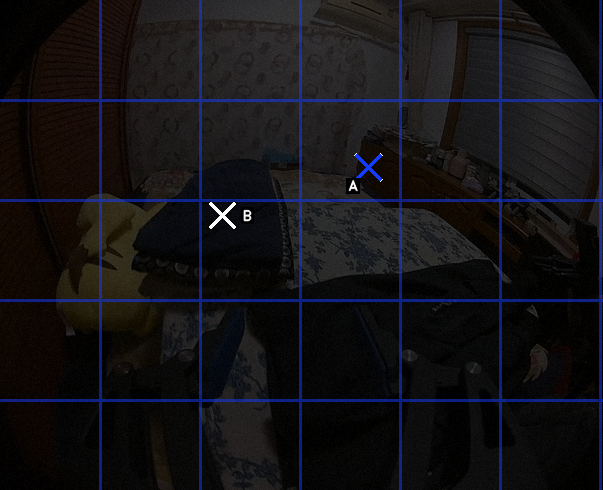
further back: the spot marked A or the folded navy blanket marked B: The spot marked A.
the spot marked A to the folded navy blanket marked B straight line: 226 cm.
